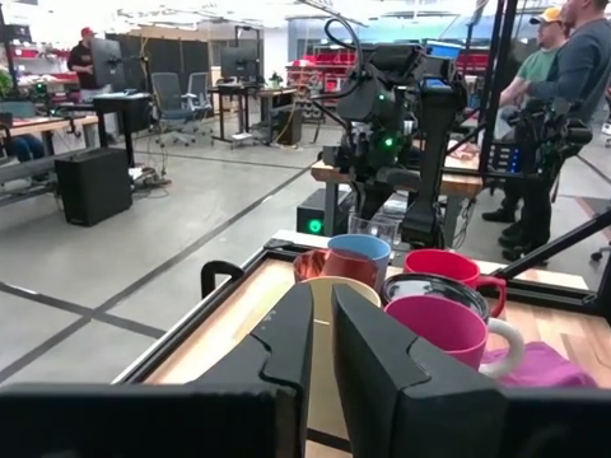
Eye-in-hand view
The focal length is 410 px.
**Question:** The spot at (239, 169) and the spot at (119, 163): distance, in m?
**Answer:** 1.84 m

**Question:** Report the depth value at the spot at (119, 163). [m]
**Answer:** 3.59 m

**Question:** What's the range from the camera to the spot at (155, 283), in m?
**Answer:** 2.60 m

